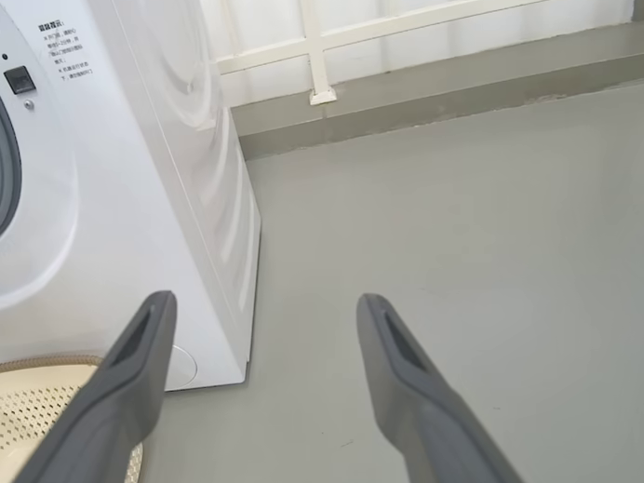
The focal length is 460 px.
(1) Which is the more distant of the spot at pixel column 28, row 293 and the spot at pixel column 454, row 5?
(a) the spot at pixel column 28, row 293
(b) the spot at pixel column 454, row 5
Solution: b
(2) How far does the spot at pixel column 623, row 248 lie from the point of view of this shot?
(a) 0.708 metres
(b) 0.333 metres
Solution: a
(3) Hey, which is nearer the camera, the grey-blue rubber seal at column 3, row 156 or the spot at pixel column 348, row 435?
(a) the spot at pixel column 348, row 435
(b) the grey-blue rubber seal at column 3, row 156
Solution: b
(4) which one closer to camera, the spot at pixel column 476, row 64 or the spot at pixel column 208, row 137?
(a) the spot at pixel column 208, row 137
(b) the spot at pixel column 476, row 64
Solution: a
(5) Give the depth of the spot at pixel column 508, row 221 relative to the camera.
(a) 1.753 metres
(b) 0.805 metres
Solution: b
